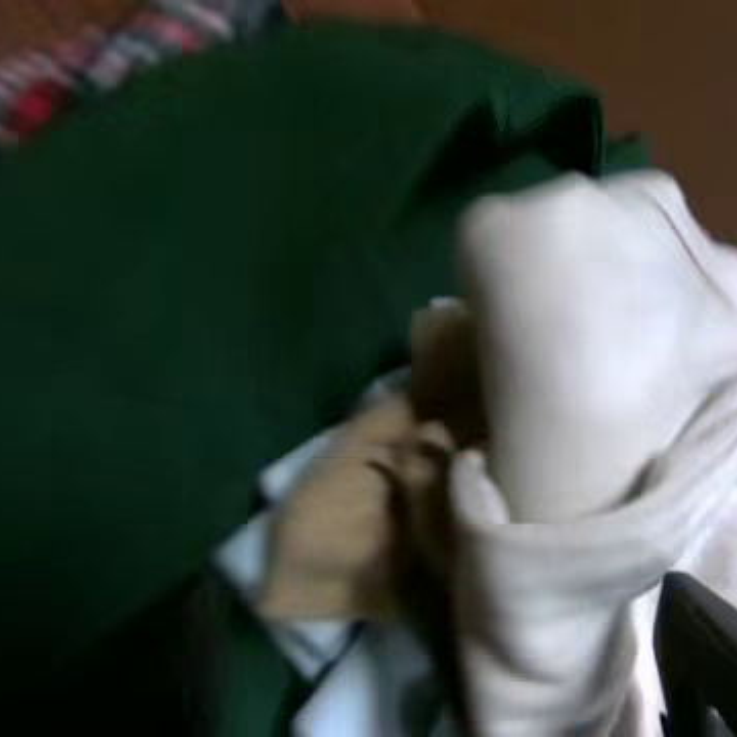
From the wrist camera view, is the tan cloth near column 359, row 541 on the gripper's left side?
yes
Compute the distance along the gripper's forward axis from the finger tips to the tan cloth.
0.9 centimeters in the pointing direction.
